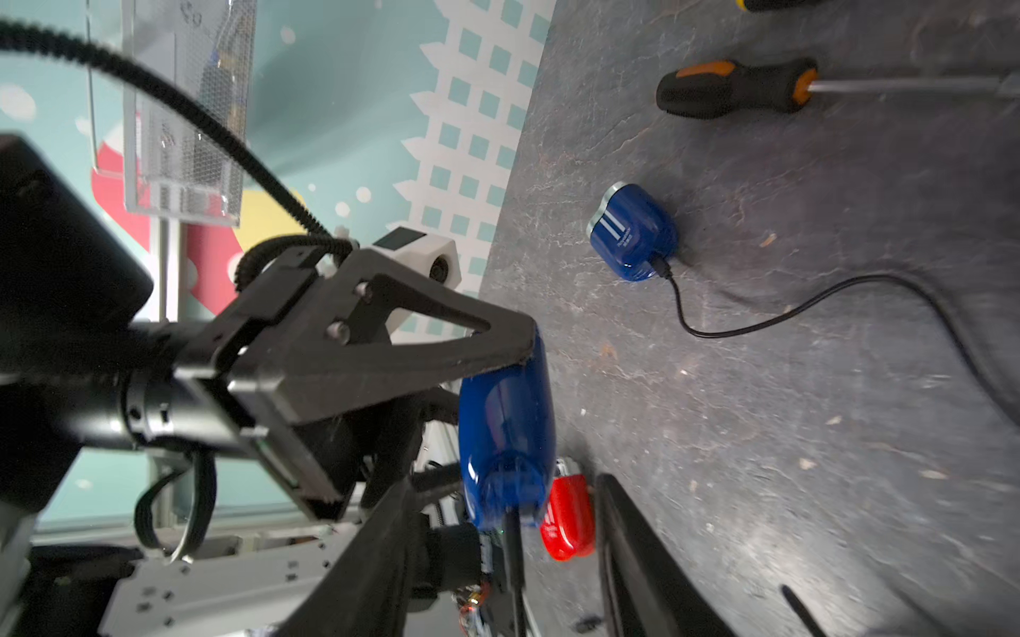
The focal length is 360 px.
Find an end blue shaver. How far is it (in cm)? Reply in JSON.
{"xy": [508, 423], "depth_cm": 11.5}
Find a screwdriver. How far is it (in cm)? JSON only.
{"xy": [706, 91], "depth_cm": 22.5}
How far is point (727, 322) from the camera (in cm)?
22.2
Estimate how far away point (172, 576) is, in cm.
30.5
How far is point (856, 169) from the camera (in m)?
0.17
